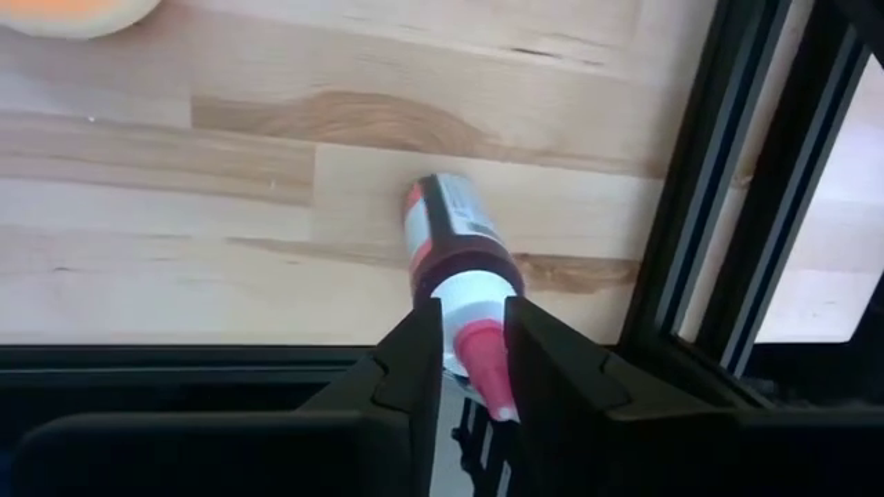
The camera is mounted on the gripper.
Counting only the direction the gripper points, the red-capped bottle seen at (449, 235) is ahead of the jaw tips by 4.6 cm.
